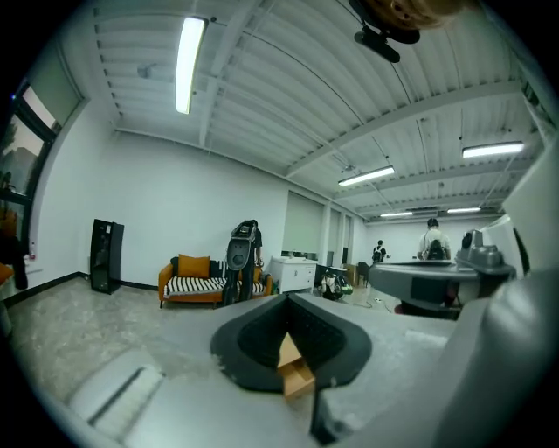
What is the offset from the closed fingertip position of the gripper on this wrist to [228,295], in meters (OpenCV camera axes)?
(-0.742, 0.841, 1.468)

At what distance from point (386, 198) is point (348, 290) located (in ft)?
9.62

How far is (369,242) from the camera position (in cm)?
466.2

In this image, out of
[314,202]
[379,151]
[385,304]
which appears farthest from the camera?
[314,202]

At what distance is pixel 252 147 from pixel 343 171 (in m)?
1.88

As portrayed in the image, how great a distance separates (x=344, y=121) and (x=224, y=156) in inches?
85.88

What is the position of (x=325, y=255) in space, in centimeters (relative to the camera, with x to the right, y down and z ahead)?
(123.2, 78.4, 373.3)

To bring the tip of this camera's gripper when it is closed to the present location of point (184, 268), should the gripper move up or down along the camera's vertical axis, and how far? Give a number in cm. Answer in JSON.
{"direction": "down", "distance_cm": 55.6}

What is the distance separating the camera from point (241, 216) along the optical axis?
2472mm

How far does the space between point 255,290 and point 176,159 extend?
8.570 feet

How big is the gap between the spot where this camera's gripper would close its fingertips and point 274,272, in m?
2.65

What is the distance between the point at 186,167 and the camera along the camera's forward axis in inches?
75.07

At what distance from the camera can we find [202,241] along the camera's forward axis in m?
2.06

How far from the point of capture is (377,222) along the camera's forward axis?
442.1cm

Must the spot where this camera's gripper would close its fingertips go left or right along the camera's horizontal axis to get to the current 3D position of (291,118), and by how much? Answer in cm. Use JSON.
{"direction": "right", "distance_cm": 9.8}

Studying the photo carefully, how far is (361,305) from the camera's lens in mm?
2120

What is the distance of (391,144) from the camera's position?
1497mm

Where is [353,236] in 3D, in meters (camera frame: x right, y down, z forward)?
(2.520, 0.298, 4.425)

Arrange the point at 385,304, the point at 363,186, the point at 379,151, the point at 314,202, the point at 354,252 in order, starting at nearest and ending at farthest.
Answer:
the point at 379,151
the point at 385,304
the point at 363,186
the point at 314,202
the point at 354,252

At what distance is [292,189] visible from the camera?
317.7 centimetres

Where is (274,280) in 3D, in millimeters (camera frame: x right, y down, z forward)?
(-177, 1064, 2585)

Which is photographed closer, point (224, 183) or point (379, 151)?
point (379, 151)

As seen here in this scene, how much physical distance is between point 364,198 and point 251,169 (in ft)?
10.72

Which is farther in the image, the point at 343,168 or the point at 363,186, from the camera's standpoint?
the point at 363,186

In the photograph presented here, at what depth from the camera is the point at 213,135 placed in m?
1.87

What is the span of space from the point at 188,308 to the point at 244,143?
2.80 metres

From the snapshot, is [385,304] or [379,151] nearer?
[379,151]
